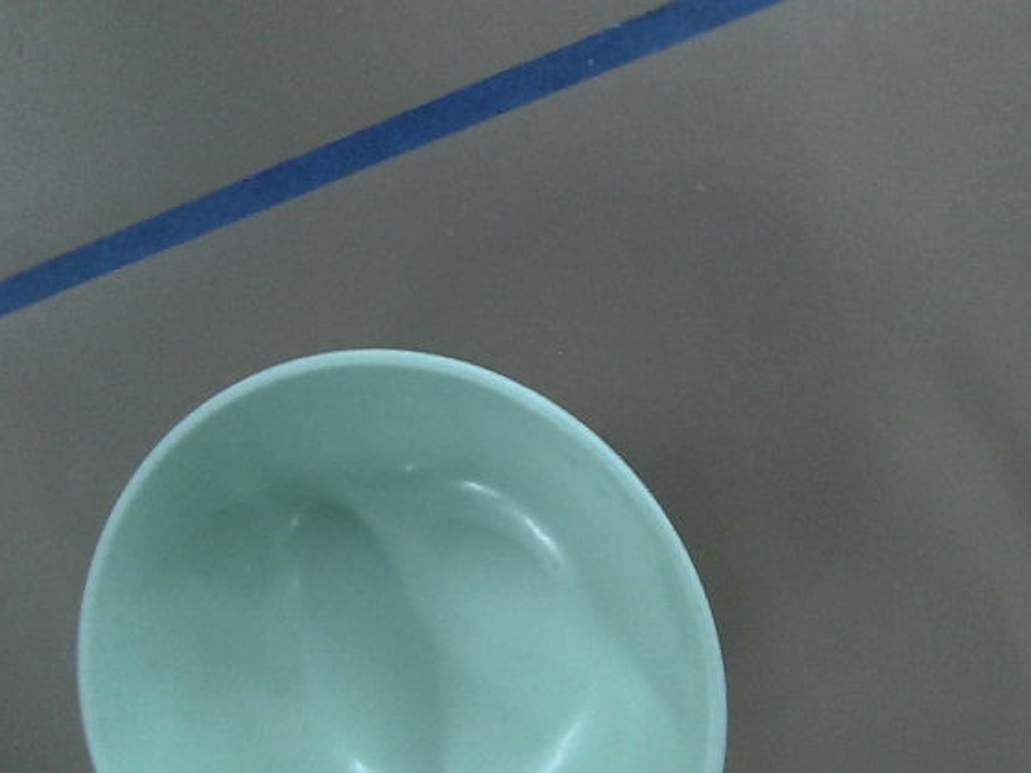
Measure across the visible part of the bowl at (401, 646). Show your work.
Physical size ≈ 13.2 cm
Edge pixels: (82, 618), (711, 618)
Size in pixels = 711 − 82 = 629 px
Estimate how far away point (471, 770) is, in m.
0.209
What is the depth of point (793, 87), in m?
0.199
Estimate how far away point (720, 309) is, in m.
0.205
